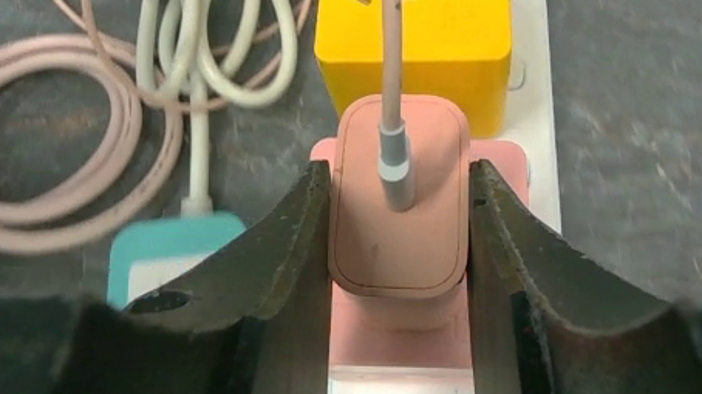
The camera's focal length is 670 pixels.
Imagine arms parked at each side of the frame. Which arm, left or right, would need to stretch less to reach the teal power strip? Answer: left
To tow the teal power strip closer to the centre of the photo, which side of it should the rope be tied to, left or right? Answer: right
